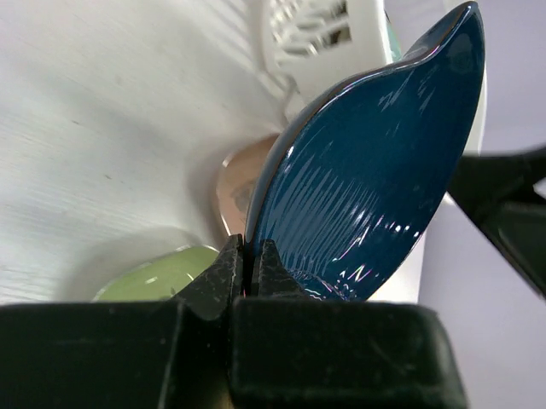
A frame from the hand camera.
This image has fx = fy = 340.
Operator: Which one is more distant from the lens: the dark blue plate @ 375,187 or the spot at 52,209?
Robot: The spot at 52,209
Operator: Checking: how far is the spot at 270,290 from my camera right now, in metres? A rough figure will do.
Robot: 0.09 metres
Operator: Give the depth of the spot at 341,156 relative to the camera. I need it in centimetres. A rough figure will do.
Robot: 16 centimetres
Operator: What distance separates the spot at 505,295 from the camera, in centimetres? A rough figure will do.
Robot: 74 centimetres
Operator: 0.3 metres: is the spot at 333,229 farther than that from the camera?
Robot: No
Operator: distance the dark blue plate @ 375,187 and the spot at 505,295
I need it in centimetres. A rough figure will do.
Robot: 75 centimetres
